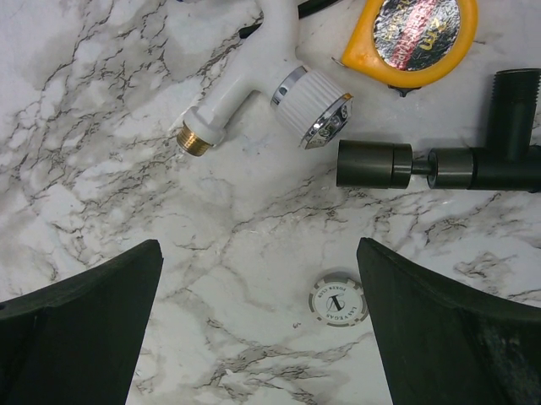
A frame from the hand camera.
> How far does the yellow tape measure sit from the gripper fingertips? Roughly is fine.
About 12 cm straight-line.
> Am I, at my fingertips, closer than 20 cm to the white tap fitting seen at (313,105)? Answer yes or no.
Yes.
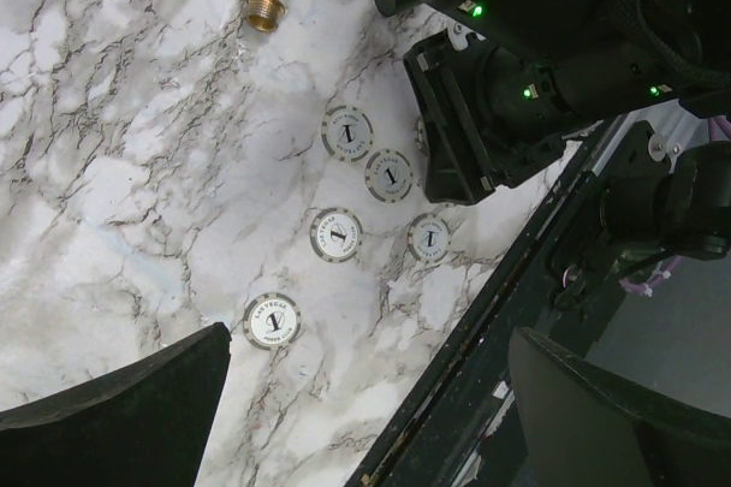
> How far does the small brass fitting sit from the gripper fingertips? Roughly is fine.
About 24 cm straight-line.
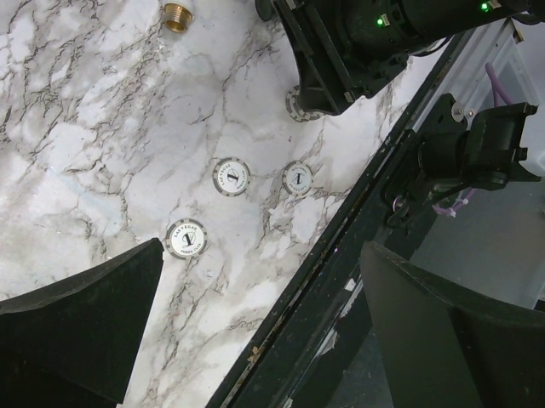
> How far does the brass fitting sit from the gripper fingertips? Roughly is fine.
About 24 cm straight-line.
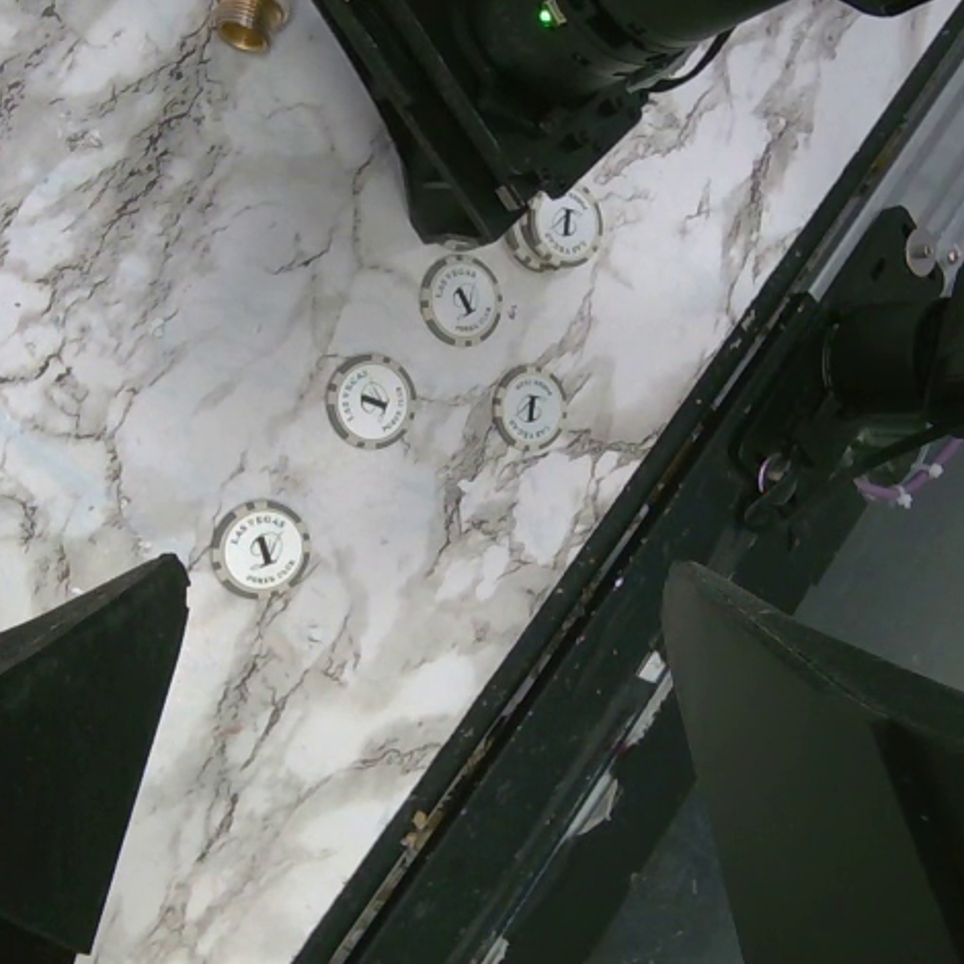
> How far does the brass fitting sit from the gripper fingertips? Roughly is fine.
About 24 cm straight-line.
